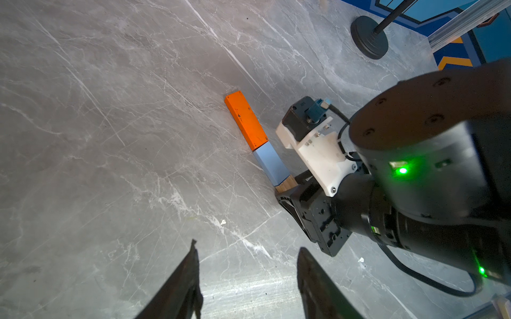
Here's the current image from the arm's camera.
Judging from the image, the light blue block near (x=275, y=170) is about 6.1 centimeters long.
From the look of it, the light blue block near (x=275, y=170) is 27.5 centimeters from the camera.
In reality, the orange block near (x=252, y=131) is 3.1 centimeters wide.
The depth at the orange block near (x=252, y=131) is 27.8 centimeters.
